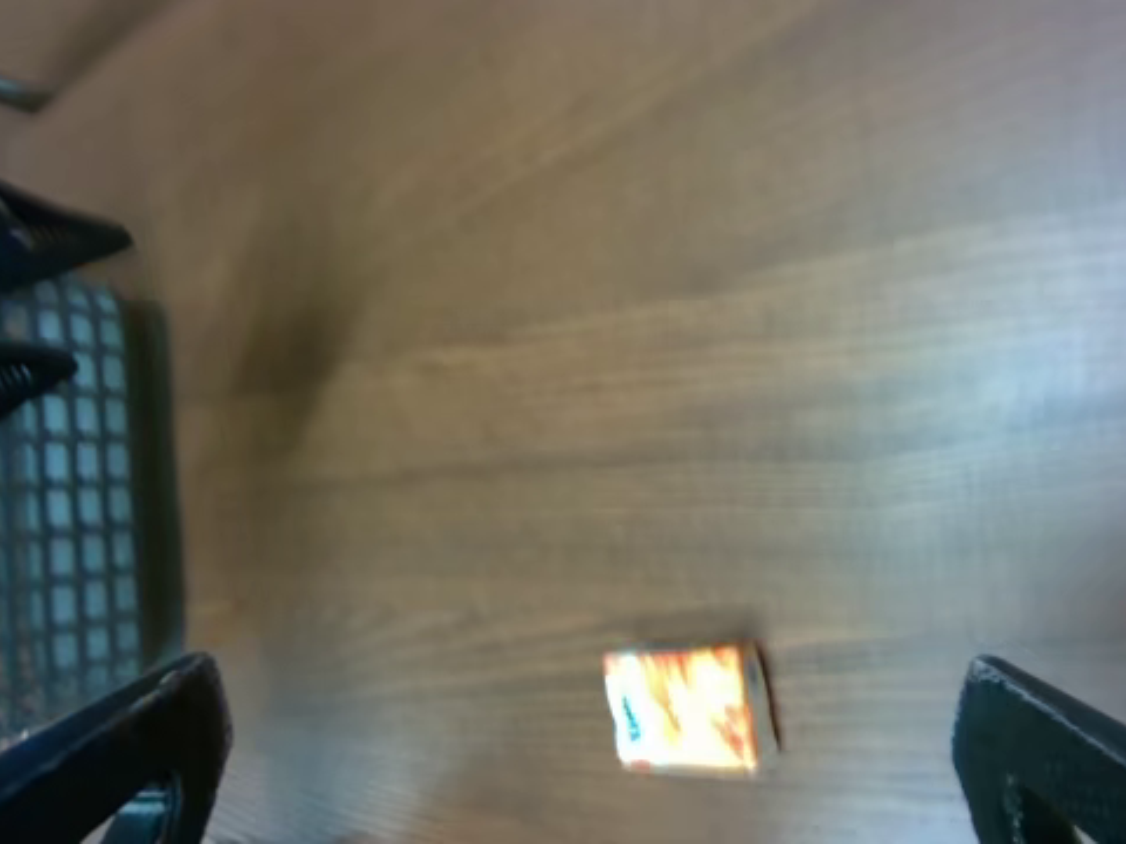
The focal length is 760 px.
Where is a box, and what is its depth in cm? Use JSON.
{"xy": [688, 706], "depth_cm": 34.6}
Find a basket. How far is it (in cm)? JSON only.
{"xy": [8, 540], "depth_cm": 54.6}
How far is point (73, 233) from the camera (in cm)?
36.9
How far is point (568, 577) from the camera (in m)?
0.420
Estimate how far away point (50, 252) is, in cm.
35.6
